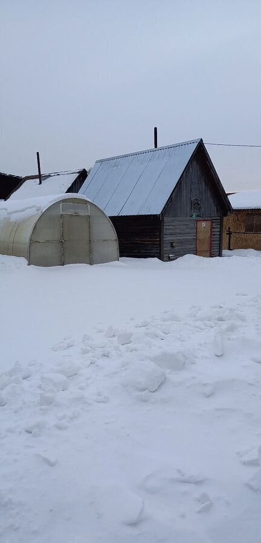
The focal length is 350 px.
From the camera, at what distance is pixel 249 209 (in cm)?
2367

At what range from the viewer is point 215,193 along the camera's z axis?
59.0 feet

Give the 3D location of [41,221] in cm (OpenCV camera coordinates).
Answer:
(-291, -164, 1141)

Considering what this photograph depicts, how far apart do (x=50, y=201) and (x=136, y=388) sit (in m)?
9.32

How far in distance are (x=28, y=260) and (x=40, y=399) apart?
8.16 m

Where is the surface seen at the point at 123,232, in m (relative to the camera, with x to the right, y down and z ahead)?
(-0.34, -1.92, 17.11)

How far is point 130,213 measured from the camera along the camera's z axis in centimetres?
1608

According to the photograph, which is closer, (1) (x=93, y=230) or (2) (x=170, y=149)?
(1) (x=93, y=230)

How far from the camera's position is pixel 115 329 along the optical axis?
5.27 m

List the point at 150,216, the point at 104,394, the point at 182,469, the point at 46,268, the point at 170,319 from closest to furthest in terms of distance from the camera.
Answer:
the point at 182,469 < the point at 104,394 < the point at 170,319 < the point at 46,268 < the point at 150,216

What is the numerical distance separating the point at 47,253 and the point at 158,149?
9.89 meters

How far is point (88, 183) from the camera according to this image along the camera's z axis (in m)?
20.3

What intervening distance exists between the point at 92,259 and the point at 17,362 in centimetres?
888

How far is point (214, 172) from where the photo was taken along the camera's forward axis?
17.1 meters

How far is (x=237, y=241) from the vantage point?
955 inches

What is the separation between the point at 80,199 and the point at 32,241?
245 cm

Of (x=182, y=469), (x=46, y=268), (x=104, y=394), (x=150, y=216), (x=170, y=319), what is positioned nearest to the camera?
(x=182, y=469)

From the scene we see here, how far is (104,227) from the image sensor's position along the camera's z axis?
1316 cm

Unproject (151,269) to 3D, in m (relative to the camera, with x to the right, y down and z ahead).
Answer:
(0.77, -0.06, 12.73)

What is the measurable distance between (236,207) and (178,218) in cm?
972

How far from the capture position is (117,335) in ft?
16.6

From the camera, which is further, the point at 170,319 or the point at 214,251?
the point at 214,251

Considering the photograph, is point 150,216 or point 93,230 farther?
point 150,216
